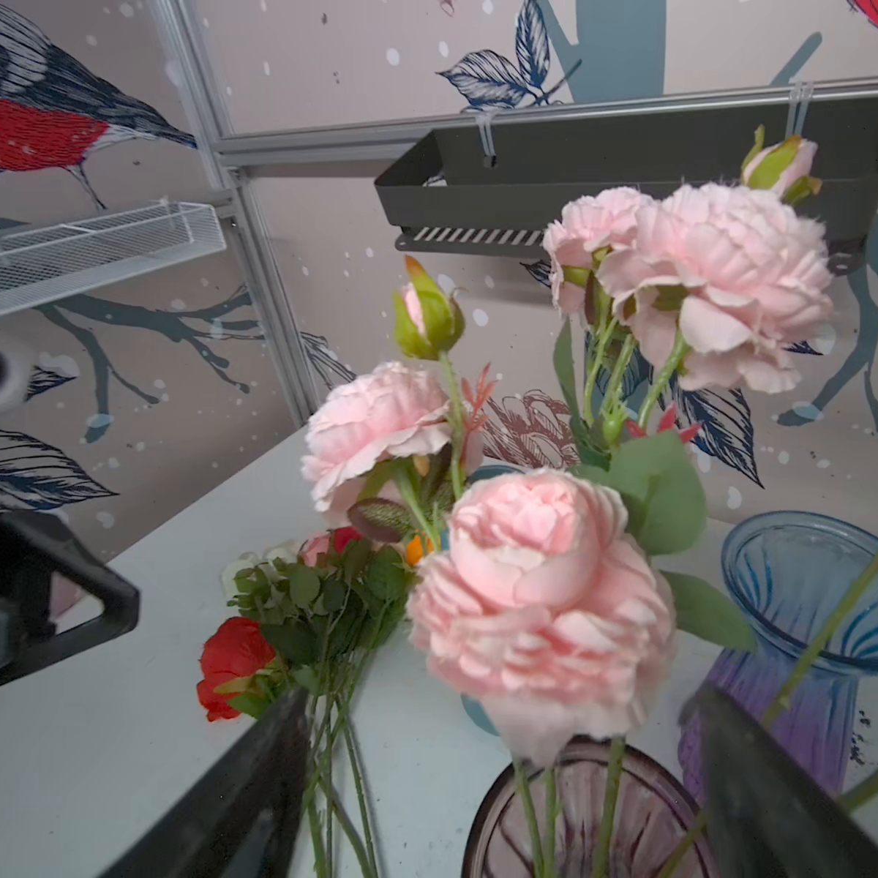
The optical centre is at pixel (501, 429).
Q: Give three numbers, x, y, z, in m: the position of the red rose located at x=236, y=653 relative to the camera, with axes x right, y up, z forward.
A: [-0.250, -0.194, 0.459]
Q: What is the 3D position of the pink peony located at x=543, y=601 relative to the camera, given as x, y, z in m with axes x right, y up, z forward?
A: [0.010, -0.040, 0.122]
